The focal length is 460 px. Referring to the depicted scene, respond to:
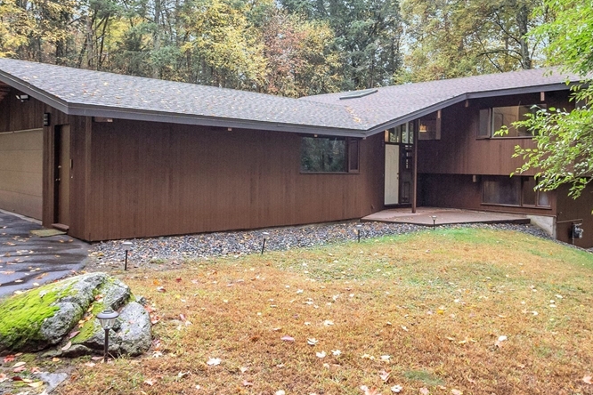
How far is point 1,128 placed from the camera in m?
11.9

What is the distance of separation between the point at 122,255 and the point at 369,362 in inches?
186

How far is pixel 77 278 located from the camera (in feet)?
13.2

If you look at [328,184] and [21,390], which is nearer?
[21,390]

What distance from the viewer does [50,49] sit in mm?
23028

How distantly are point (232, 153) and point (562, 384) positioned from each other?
24.1ft

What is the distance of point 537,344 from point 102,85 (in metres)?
7.98

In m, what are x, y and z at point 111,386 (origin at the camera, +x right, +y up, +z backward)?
(-1.13, -1.16, -3.03)

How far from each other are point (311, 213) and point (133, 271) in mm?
5533

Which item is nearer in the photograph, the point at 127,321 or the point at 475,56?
the point at 127,321

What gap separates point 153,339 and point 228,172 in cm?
599

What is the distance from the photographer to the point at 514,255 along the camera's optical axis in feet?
25.9

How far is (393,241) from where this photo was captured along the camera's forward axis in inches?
339

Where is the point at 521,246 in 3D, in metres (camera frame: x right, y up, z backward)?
(4.40, -0.95, -8.86)

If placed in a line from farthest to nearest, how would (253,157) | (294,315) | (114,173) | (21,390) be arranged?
(253,157) > (114,173) > (294,315) > (21,390)

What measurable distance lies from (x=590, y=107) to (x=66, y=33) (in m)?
22.7

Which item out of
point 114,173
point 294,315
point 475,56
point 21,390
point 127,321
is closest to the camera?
point 21,390

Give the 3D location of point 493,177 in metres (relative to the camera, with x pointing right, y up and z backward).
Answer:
(5.55, 0.58, -12.63)

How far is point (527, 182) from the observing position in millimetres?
11901

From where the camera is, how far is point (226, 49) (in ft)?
73.1

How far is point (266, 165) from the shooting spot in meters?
10.1

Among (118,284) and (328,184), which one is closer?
(118,284)

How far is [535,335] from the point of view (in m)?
4.14
